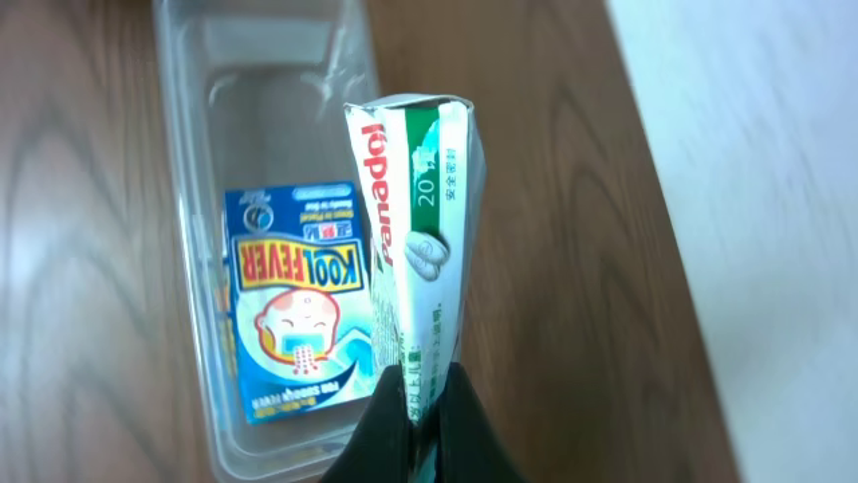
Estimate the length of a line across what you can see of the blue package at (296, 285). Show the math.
Physical size ~ 17.0 cm
Endpoints: (285, 187), (312, 410)
Apparent size = sqrt((312 - 285)**2 + (410 - 187)**2) = 225 px
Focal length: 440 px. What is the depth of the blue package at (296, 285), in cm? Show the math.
Depth = focal length * physical size / apparent size = 440 * 17.0 / 225 = 33.2 cm
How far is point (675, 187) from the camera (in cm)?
48.1
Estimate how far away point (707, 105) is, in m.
0.431
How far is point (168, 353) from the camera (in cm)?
32.7
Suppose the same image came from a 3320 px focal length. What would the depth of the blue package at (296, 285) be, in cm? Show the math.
Depth = focal length * physical size / apparent size = 3320 * 17.0 / 225 = 250.8 cm
